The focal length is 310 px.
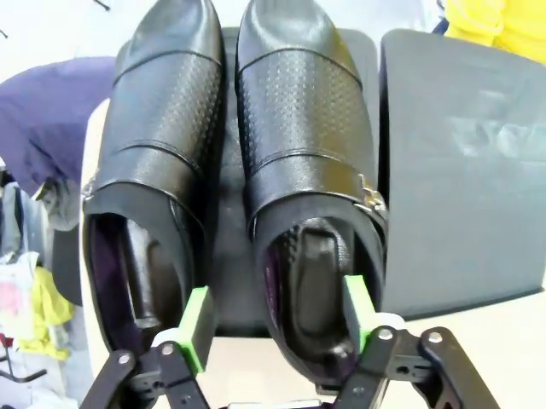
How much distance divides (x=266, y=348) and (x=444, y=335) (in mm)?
242

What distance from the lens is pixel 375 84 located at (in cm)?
21.8

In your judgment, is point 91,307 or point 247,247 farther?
point 91,307

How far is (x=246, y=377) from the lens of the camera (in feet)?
0.99

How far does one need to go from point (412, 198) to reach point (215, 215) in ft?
0.51

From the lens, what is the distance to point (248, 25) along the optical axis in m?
0.18

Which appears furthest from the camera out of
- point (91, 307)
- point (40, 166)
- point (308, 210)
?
point (40, 166)

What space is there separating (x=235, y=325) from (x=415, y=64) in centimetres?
26.3

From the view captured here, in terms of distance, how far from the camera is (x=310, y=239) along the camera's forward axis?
149 mm

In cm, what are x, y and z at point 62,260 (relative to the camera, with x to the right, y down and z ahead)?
(-65.9, 15.8, 79.8)

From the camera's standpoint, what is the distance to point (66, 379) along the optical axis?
114.3 cm

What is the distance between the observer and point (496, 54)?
21.3 cm

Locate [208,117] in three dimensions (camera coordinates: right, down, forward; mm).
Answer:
(-40, -56, 179)

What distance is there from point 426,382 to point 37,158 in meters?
0.86

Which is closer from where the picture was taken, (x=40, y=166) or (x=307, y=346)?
(x=307, y=346)

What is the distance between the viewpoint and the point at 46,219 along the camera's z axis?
120.3cm

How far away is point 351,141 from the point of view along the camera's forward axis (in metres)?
0.16

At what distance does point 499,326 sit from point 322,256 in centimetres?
33.0

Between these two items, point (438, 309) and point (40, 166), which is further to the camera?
point (40, 166)

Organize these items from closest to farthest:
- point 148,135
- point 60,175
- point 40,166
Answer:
point 148,135 → point 40,166 → point 60,175

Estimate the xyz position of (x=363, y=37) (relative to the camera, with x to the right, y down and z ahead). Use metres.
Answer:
(0.071, -0.136, 0.212)

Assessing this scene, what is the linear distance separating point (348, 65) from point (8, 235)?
62.33 inches

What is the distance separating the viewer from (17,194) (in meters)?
1.11
